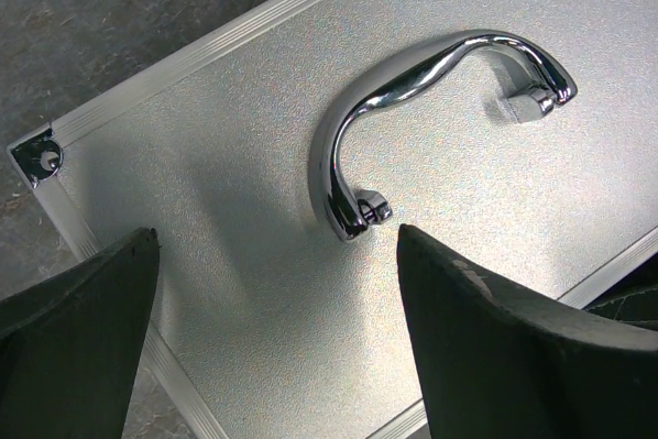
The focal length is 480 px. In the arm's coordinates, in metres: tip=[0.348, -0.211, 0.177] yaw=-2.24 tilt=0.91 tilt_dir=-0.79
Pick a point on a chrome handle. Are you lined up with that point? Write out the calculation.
Chrome handle: pixel (360, 210)
Where the gripper would land if lowered straight down: (271, 232)
Offset right in the picture ≈ 0.028 m
Offset up in the picture ≈ 0.007 m
Picture right, in the arm's axes = (cos(yaw), sin(yaw)) = (cos(-2.24), sin(-2.24)) = (-0.620, -0.784)
Picture up, in the arm's axes = (-sin(yaw), cos(yaw)) = (0.784, -0.620)
Move = offset right · picture right + offset up · picture up = 0.028 · (-0.620, -0.784) + 0.007 · (0.784, -0.620) = (-0.012, -0.026) m
Target = tip + move = (0.348, -0.211) + (-0.012, -0.026) = (0.336, -0.237) m
Length of the move = √((-0.012)² + (-0.026)²) = 0.029 m
Lined up (within 0.02 m)? 0.029 ≥ 0.02, so no
